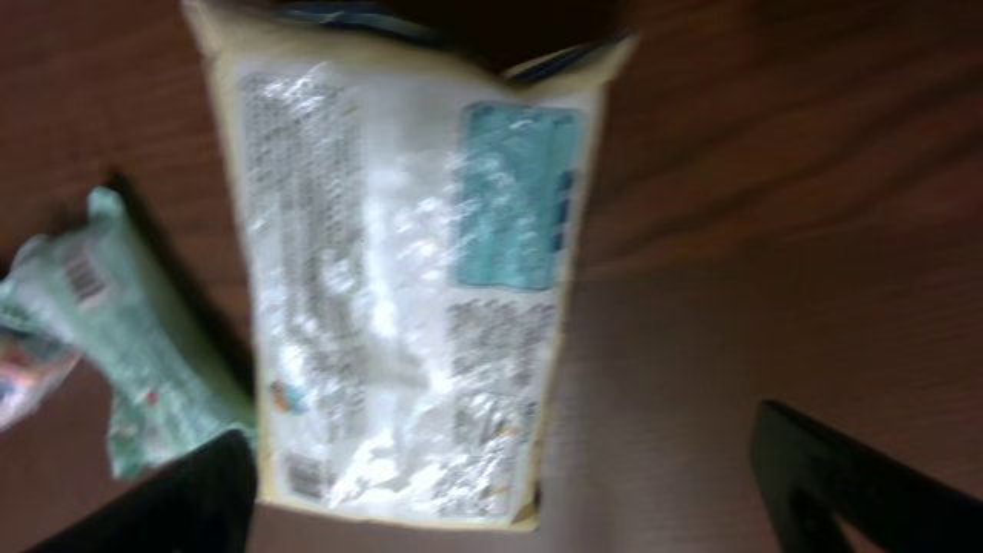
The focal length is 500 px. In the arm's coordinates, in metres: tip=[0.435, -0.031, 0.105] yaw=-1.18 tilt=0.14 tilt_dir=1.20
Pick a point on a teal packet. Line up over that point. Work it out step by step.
Teal packet: pixel (89, 284)
Where the gripper would land: (511, 307)
Gap right in the picture ≈ -0.169 m
Gap up in the picture ≈ -0.005 m (as if seen from straight overhead; perspective puts the point's pixel above the landing spot)
Picture right, in the arm's axes = (cos(yaw), sin(yaw)) = (cos(-1.18), sin(-1.18)) = (0.381, -0.925)
Picture up, in the arm's axes = (-sin(yaw), cos(yaw)) = (0.925, 0.381)
Move = gap right · picture right + gap up · picture up = -0.169 · (0.381, -0.925) + (-0.005) · (0.925, 0.381) = (-0.069, 0.154) m
Target = tip + move = (0.435, -0.031) + (-0.069, 0.154) = (0.366, 0.123) m
Length of the move = √((-0.069)² + 0.154²) = 0.169 m
Lined up before moving (within 0.02 m)? 0.169 ≥ 0.02, so no
